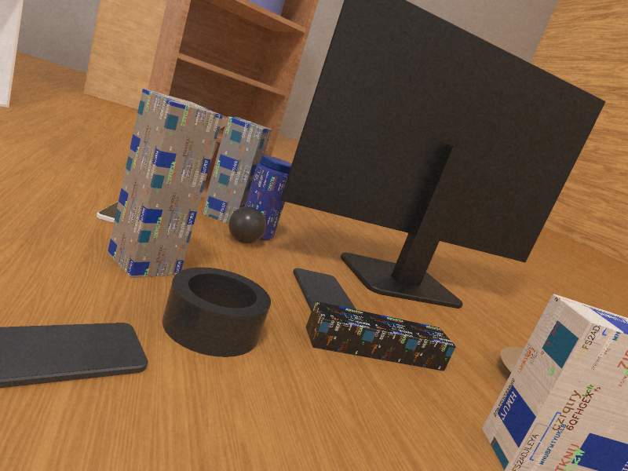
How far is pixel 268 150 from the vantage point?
0.97 meters

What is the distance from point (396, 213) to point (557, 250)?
6.177ft

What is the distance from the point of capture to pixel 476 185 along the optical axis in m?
0.84

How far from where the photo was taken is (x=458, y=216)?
2.792 feet

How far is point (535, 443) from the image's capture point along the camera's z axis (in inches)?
15.96

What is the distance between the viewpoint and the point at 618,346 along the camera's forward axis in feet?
1.24

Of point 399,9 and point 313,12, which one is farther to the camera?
point 313,12

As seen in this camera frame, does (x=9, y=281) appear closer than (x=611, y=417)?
No

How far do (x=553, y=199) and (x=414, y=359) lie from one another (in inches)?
22.34

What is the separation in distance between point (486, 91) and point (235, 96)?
577 mm

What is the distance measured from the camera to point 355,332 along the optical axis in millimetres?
520

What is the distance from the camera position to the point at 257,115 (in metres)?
1.05

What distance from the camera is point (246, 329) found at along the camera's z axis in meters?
0.44

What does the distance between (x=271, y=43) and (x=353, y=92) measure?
44.0 centimetres

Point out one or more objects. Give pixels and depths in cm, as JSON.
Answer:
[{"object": "monitor", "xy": [434, 142], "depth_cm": 77.6}, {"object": "jar", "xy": [268, 191], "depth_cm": 79.3}, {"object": "box", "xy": [235, 167], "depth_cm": 82.9}]

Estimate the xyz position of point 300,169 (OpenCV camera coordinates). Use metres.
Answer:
(-0.023, -0.110, 0.719)

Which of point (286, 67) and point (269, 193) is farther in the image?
point (286, 67)

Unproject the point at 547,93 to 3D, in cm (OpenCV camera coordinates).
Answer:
(43.8, -26.6, 81.0)
